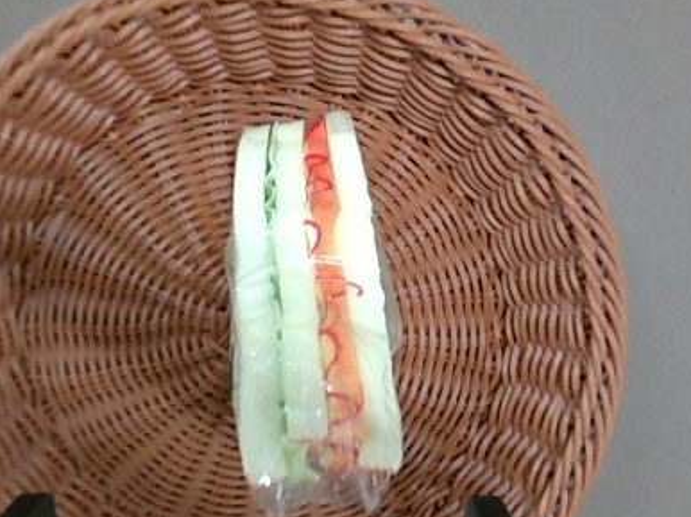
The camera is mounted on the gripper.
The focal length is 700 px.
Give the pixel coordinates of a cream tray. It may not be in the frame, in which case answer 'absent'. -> absent
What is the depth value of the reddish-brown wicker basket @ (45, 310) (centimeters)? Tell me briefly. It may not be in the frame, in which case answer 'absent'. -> Roughly 31 cm from the viewpoint.
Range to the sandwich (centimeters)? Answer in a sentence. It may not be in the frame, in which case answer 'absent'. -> It's 22 cm away.
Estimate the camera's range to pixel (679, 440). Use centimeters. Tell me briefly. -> 34 cm, roughly.
